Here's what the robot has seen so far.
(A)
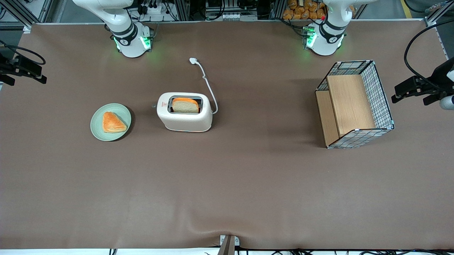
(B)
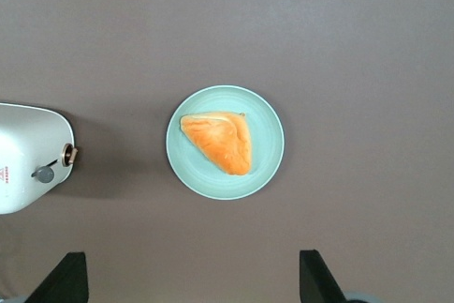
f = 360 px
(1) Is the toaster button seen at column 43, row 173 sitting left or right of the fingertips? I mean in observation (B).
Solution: left
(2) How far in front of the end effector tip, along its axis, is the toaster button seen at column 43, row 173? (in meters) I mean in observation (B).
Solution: 0.340 meters
